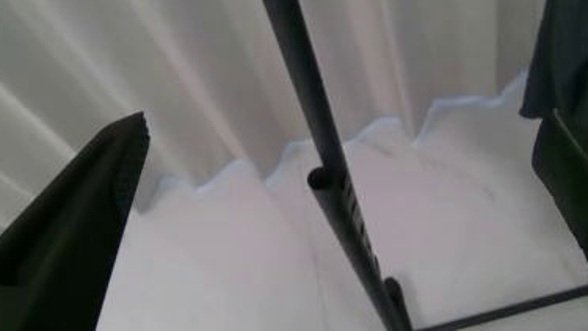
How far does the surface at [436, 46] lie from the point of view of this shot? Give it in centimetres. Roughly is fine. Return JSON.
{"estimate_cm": 120}
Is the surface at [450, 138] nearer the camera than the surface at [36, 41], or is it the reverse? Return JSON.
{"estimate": "surface at [36, 41]"}
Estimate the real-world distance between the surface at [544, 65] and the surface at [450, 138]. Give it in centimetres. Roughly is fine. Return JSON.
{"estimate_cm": 60}
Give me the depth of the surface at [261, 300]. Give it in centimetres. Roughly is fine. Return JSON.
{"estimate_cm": 121}
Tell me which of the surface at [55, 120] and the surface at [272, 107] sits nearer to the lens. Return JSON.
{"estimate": "surface at [55, 120]"}
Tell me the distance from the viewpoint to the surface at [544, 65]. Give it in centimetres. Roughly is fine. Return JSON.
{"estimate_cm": 71}
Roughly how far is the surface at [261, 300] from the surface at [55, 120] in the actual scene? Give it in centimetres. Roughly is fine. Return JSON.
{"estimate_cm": 63}
